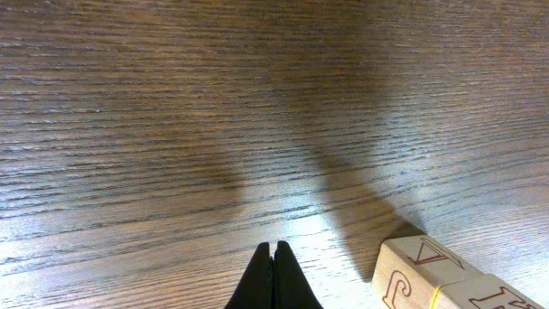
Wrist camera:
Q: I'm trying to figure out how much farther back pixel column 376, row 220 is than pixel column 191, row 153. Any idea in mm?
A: 39
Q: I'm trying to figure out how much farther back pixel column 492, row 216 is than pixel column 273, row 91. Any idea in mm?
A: 67
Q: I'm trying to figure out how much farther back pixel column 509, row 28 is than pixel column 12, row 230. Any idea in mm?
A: 25
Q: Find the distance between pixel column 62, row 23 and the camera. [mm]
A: 68
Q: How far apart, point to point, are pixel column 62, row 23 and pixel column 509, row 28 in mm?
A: 145
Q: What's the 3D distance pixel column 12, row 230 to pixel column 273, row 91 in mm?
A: 85
